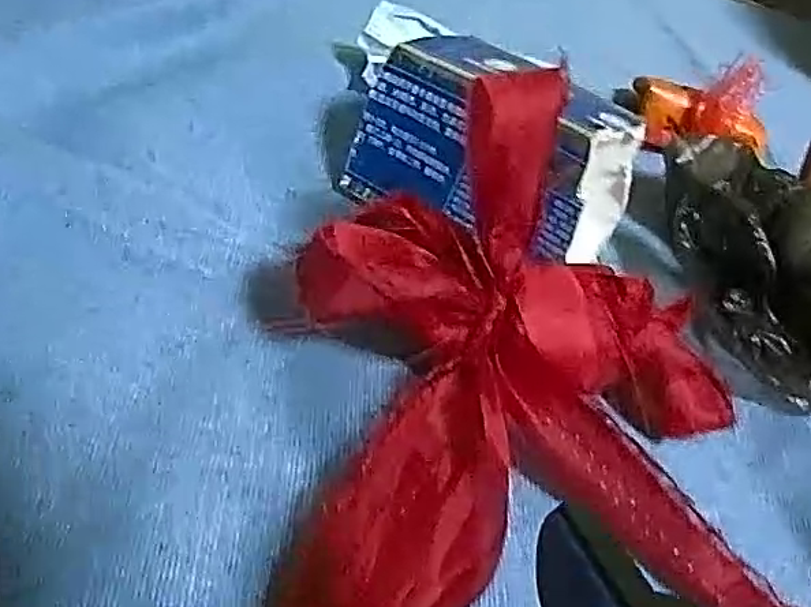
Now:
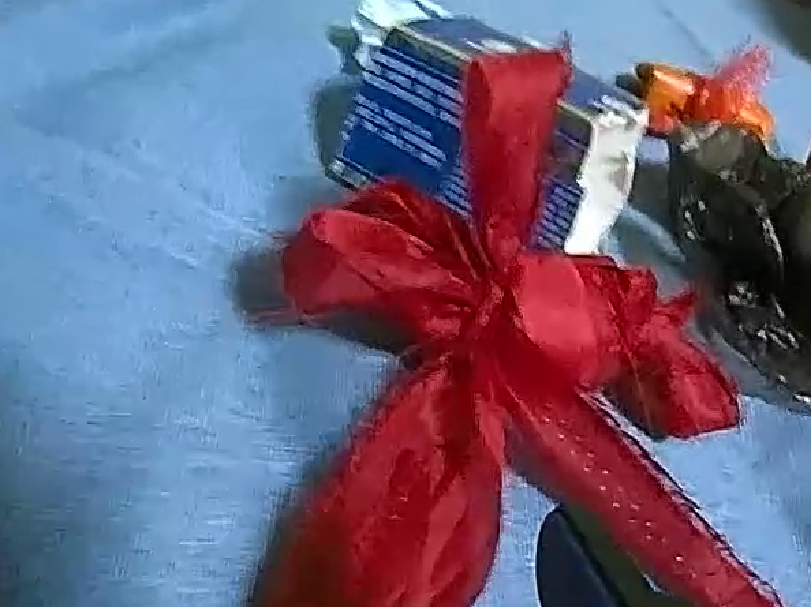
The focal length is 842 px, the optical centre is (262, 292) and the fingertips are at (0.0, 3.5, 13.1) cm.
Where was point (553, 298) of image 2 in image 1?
[554, 305]
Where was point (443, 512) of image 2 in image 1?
[450, 511]
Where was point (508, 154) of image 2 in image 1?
[511, 169]
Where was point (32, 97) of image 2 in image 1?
[41, 114]
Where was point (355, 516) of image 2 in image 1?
[367, 516]
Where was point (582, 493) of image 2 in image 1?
[584, 492]
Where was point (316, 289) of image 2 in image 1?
[329, 300]
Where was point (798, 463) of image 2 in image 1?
[791, 462]
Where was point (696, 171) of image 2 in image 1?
[692, 182]
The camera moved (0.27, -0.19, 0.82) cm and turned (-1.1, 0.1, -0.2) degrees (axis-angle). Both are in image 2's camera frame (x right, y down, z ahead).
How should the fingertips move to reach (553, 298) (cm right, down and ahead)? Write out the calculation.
In image 1: (554, 305)
Lens distortion: small
Corrected for the turn = (554, 305) rotated by (1.1, -0.1, 0.2) degrees = (552, 290)
Parallax in y = 290 - 298 = -8 px, too small to triangulate
Depth ≈ 20.1 cm
Right of the camera ≈ 7.3 cm
Down from the camera ≈ 0.1 cm
From the fingertips = (right, down, depth) - fingertips = (7.3, 0.1, 20.1) - (0.0, 3.5, 13.1) = (7.3, -3.4, 7.0) cm
Between the fingers? no
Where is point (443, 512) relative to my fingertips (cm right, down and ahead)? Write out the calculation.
In image 1: (450, 511)
Lens distortion: small
Corrected for the turn = (450, 511) rotated by (1.1, -0.1, 0.2) degrees = (447, 494)
Parallax in y = 494 - 512 = -18 px
Pixels from centre = 494 - 292 = 202 px
Depth = (focal length * move down - pixels from centre * move ahead) / parallax = (842 * (-0.19) - 202 * 0.82) / (-18) = (-159.98 - 165.64) / (-18) = -325.62 / (-18) = 18.1 cm
Right of the camera ≈ 4.0 cm
Down from the camera ≈ 4.9 cm
From the fingertips = (right, down, depth) - fingertips = (4.0, 4.9, 18.1) - (0.0, 3.5, 13.1) = (4.0, 1.4, 5.0) cm
Between the fingers? no
